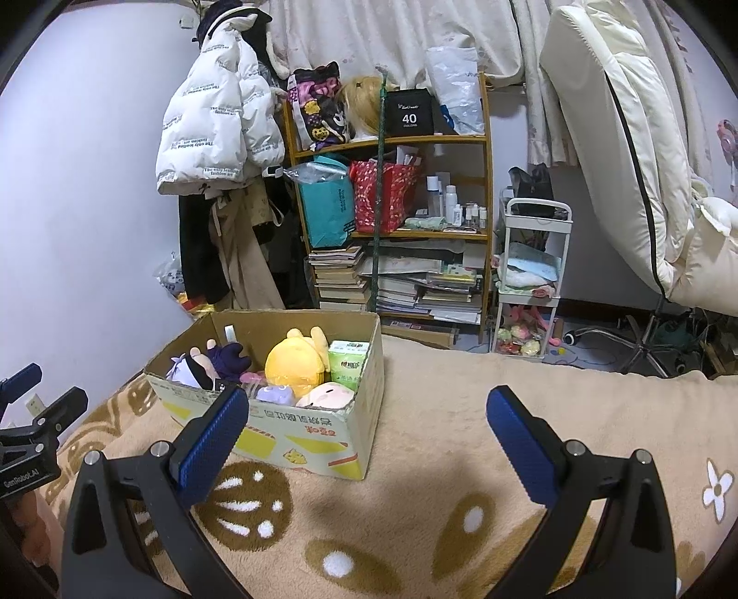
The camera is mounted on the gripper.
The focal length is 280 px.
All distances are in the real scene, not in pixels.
Any idea how far point (572,178) is from point (318,133)? No need to be exact.
Roughly 98 cm.
how far apart point (494,347) and point (556,161)
No need to be exact.
Straight line: 69 cm.
Which lies at a shorter distance from the camera: point (556,161) or point (154,326)?
Point (556,161), it seems.
If I drew a straight line from point (154,326) to point (295,107), how long would it be? No need to be exact.
~109 cm
At what distance from the camera does point (295,107) appear? No need to be exact.
Point (295,107) sits about 79 cm away.
How far does the camera sit from point (318,133)? No need to be exact.
The camera is 86 cm from point (318,133).
